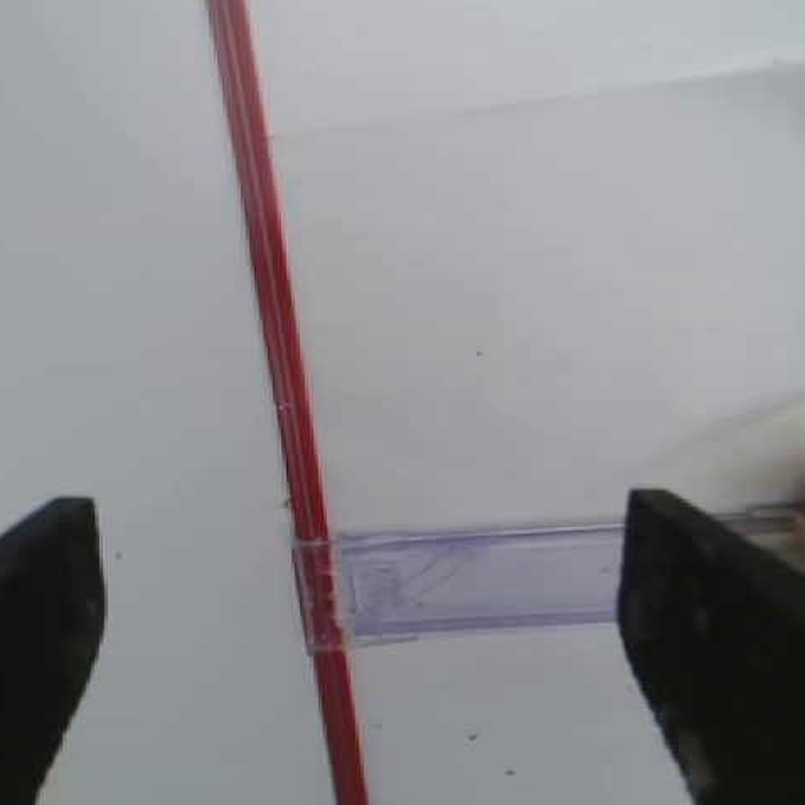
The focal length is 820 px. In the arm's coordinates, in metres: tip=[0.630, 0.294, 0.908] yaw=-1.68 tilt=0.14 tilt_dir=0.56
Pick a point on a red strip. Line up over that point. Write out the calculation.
Red strip: at (229, 21)
Going straight down, the gripper lands at: (394, 338)
Offset right in the picture ≈ -0.046 m
Offset up in the picture ≈ 0.089 m
Picture right, in the arm's axes = (cos(yaw), sin(yaw)) = (cos(-1.68), sin(-1.68)) = (-0.109, -0.994)
Picture up, in the arm's axes = (-sin(yaw), cos(yaw)) = (0.994, -0.109)
Move = offset right × picture right + offset up × picture up = -0.046 × (-0.109, -0.994) + 0.089 × (0.994, -0.109) = (0.093, 0.036) m
New position = tip + move = (0.630, 0.294) + (0.093, 0.036) = (0.723, 0.330) m
Length of the move = √(0.093² + 0.036²) = 0.100 m
Lined up before the move (within 0.02 m)? 0.100 ≥ 0.02, so no
